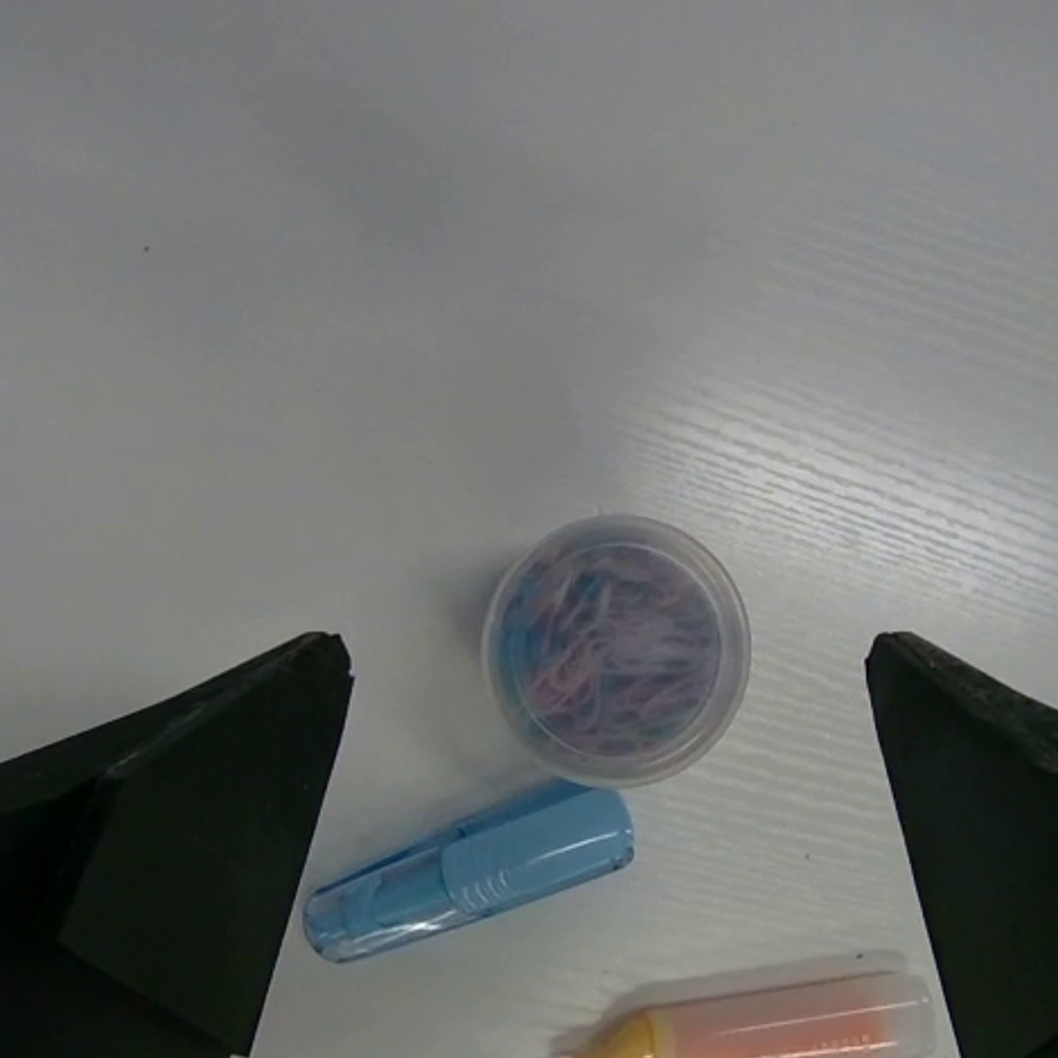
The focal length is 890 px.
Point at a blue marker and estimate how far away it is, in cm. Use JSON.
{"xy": [470, 874], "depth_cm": 21.9}
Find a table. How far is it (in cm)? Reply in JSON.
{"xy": [928, 271], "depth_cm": 26.9}
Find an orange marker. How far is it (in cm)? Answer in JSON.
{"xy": [752, 1029], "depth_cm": 23.2}
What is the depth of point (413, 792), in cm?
23.2
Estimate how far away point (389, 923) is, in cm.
21.8
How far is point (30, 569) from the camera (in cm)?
22.2
